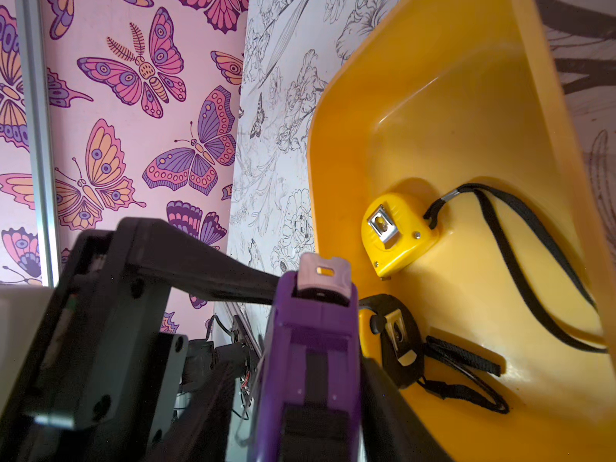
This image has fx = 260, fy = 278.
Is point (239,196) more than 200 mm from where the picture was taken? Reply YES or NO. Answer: YES
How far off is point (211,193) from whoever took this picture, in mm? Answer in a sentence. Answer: Point (211,193) sits 717 mm from the camera.
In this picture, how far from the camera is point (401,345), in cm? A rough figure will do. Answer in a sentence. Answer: In camera coordinates, point (401,345) has a depth of 20 cm.
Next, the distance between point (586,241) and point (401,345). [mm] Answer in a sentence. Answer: Measured point to point, point (586,241) and point (401,345) are 130 mm apart.
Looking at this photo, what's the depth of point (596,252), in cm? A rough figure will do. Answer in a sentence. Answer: The z-distance from the camera to point (596,252) is 9 cm.
